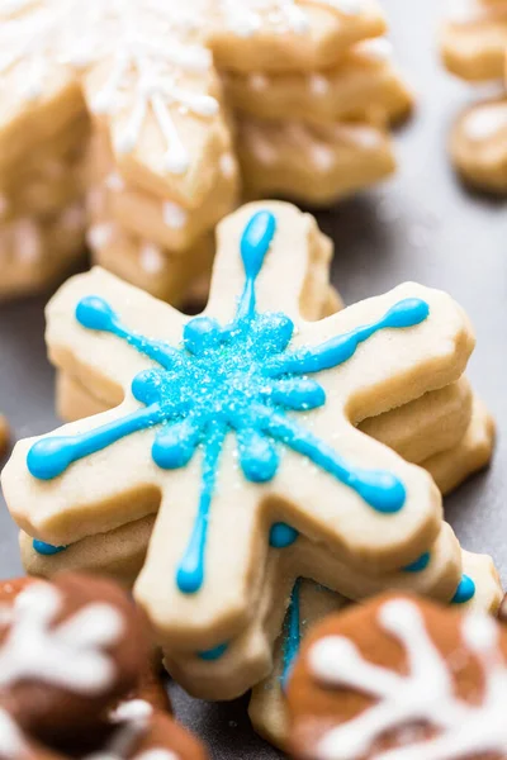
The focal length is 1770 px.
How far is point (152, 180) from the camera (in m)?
0.302
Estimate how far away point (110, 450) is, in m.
0.267
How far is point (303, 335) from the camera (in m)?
0.275
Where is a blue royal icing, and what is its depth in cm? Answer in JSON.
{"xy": [228, 397], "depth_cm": 26.7}
